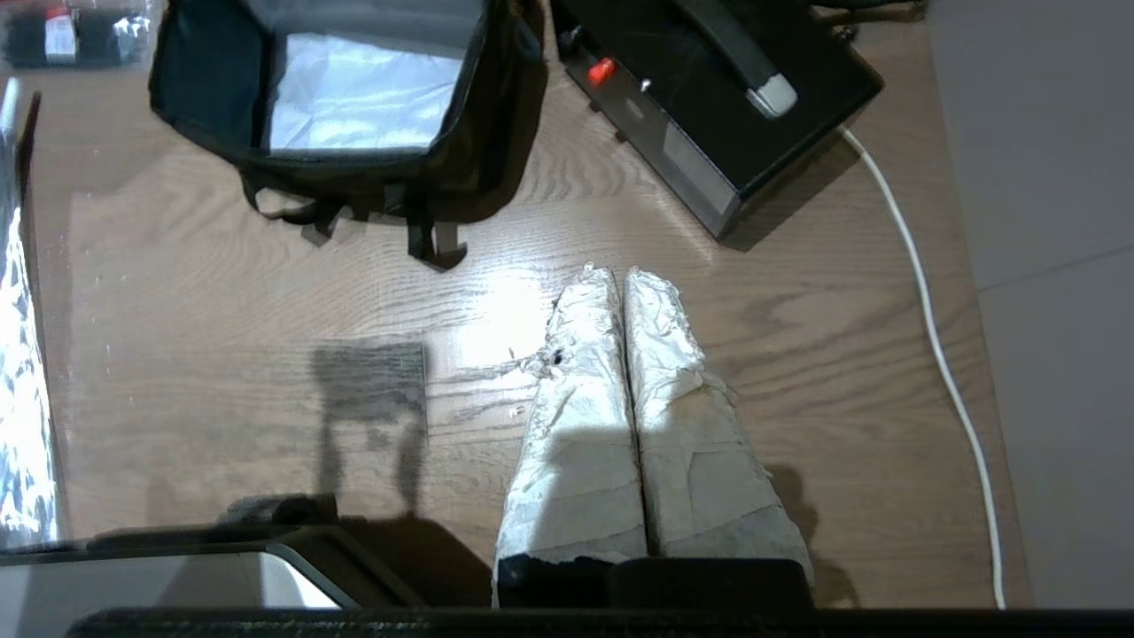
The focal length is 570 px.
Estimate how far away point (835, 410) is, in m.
0.596
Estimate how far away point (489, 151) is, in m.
0.626
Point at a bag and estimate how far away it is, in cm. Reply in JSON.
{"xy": [308, 87], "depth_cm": 68.3}
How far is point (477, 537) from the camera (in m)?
0.608
